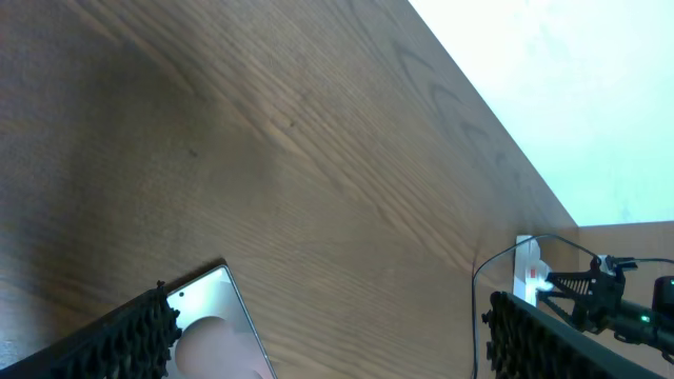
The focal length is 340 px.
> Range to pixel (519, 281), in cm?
66 cm
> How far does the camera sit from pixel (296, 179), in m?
0.35 m
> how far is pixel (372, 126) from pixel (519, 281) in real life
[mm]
464 mm
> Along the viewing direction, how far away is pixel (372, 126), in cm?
44 cm
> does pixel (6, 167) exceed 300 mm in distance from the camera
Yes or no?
no
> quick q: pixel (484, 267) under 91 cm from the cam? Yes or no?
yes
